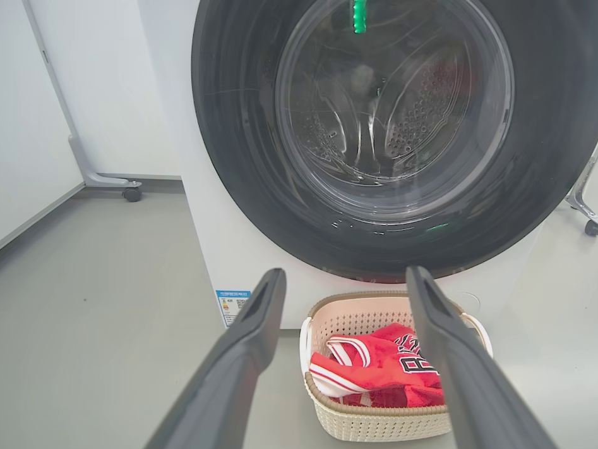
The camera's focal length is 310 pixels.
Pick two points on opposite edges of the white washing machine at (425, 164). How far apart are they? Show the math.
Physical size: about 50.8 cm
Opposite edges: (180, 164), (584, 164)
Size in the image = 584 - 180 = 404 px
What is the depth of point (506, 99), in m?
0.384
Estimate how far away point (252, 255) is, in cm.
51.5
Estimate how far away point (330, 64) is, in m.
0.402
